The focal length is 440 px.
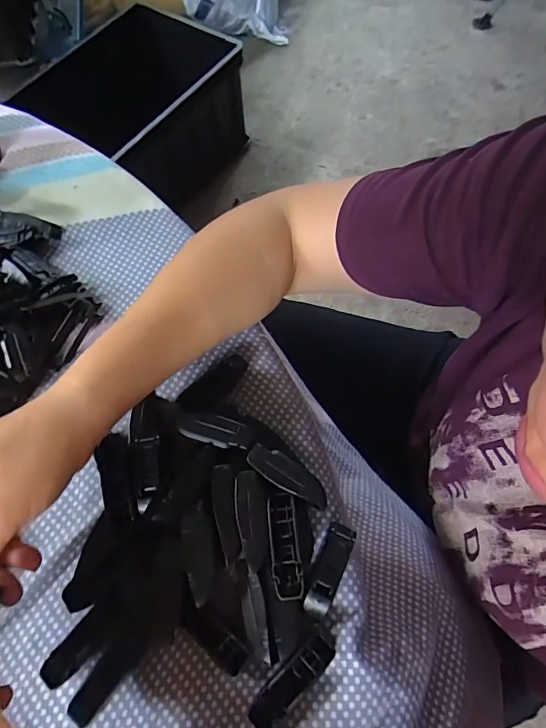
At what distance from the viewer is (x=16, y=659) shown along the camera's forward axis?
0.26m

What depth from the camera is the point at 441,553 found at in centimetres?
36.9

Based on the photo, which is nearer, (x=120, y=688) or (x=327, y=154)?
(x=120, y=688)

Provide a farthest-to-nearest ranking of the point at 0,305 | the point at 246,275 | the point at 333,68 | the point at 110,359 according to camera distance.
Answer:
1. the point at 333,68
2. the point at 0,305
3. the point at 246,275
4. the point at 110,359

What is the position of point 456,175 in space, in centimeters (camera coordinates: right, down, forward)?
(10.7, -11.0, 25.6)

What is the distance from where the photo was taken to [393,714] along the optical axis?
250mm

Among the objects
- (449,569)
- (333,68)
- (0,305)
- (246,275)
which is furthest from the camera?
(333,68)

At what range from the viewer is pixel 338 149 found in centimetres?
154.9

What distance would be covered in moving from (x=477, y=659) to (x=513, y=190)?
0.30 m

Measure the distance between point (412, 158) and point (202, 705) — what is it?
1832 millimetres

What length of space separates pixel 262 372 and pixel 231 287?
0.239 feet

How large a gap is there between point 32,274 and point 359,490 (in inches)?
13.10

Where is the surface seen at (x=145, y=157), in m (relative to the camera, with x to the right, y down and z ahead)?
(-0.358, -0.580, 1.236)

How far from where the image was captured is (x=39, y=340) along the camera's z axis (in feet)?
1.06

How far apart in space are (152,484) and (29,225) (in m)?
0.24

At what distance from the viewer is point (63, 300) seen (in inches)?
13.22

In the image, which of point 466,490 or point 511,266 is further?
point 466,490

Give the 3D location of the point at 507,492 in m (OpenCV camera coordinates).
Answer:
(0.164, 0.090, 0.308)

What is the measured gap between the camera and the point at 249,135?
1582 millimetres

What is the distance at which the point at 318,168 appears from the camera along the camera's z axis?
150.0cm

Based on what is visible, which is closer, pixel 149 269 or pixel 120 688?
pixel 120 688

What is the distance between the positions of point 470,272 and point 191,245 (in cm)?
17.4

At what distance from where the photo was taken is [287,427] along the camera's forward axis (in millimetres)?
311
